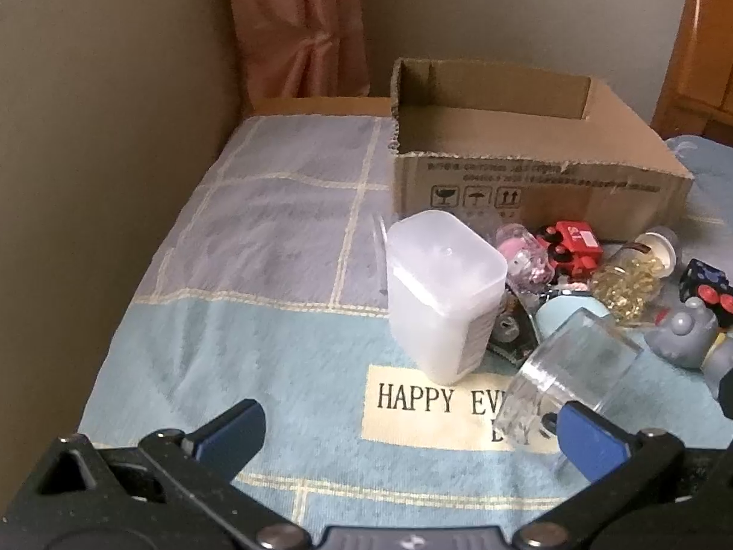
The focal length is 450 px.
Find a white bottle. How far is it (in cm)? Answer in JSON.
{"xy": [446, 275], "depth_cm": 22.3}
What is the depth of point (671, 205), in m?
0.330
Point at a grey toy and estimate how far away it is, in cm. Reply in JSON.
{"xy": [683, 338], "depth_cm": 25.9}
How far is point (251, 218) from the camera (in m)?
0.359
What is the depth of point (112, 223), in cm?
51.8
